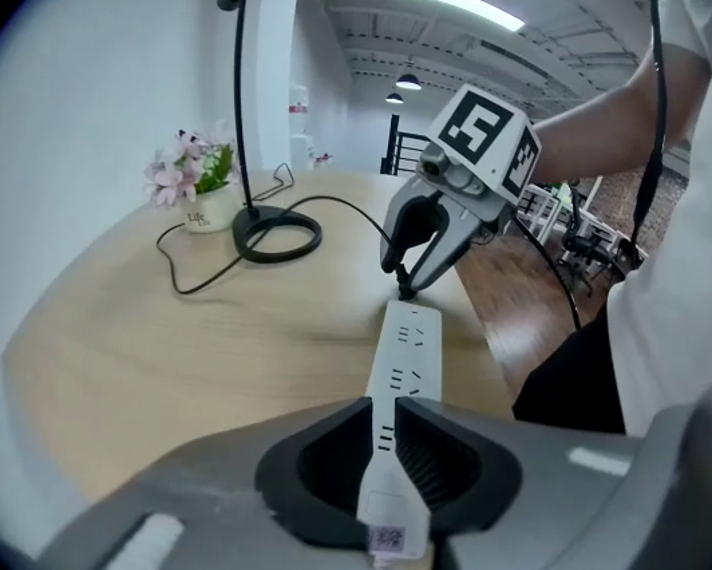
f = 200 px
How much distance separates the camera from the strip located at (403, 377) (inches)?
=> The camera is 5.4 in from the strip located at (403, 377).
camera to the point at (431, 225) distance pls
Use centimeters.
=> Around 23.3 cm.
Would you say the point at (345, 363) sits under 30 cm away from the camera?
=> Yes
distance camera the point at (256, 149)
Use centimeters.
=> 96.7 cm from the camera.
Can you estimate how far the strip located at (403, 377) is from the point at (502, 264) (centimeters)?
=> roughly 218.2 cm
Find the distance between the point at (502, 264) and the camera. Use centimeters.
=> About 174.9 cm.
